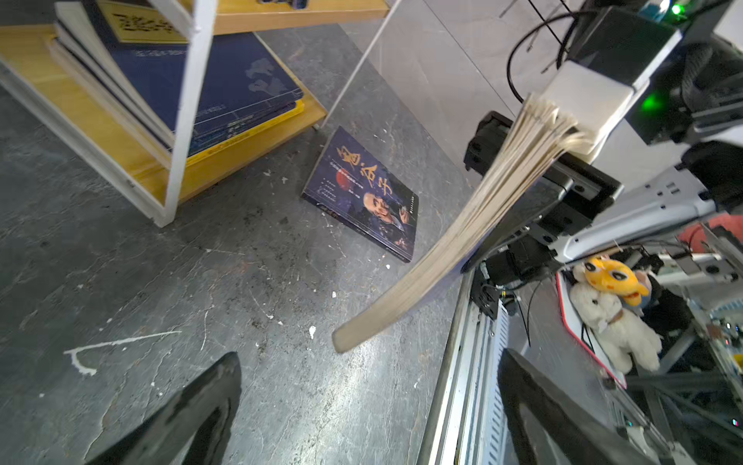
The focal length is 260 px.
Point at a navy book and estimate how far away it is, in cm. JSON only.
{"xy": [354, 189], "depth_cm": 43.4}
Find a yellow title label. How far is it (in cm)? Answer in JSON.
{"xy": [137, 23], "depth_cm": 23.6}
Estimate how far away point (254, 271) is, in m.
0.297
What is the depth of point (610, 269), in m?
0.735
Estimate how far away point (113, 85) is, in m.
0.226
